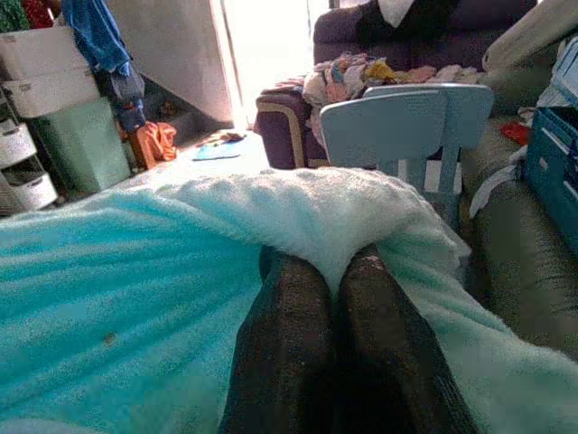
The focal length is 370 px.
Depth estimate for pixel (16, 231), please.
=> 10.4 cm or so.
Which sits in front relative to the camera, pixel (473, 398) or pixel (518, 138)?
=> Pixel (473, 398) is closer to the camera.
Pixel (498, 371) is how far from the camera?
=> Roughly 8.4 cm.
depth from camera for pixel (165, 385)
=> Pixel (165, 385) sits about 8.5 cm away.
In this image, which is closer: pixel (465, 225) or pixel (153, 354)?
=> I'd say pixel (153, 354).
